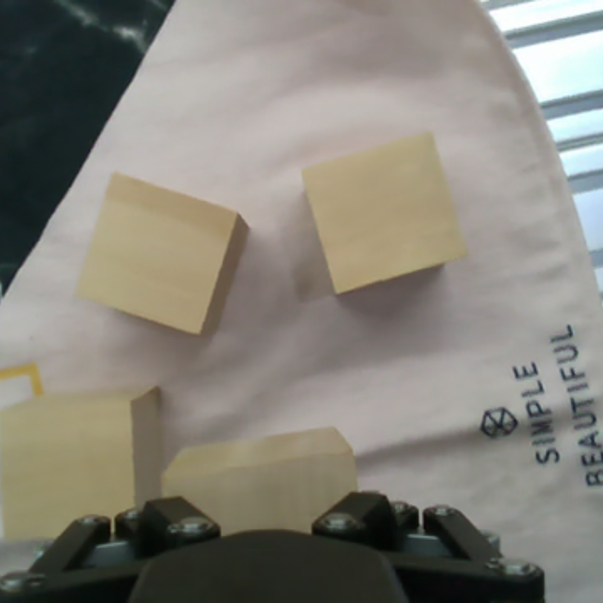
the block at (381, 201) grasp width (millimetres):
59
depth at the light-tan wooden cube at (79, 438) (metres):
0.339
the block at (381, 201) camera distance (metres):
0.334
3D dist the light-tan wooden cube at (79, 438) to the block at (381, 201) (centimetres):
17.1
